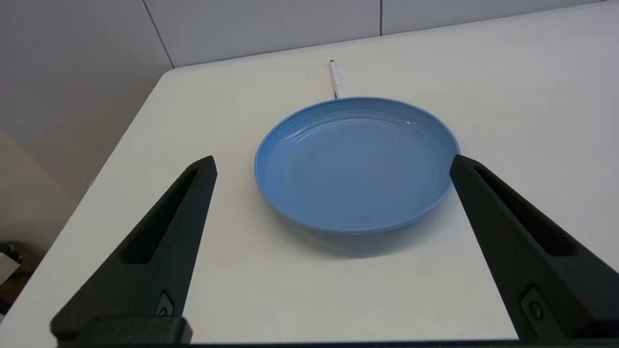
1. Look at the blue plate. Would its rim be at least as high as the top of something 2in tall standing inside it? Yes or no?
No.
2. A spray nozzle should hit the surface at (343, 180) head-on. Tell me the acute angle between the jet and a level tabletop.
88°.
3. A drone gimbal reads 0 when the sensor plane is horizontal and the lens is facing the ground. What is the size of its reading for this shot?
47°.
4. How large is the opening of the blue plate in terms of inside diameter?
7in.
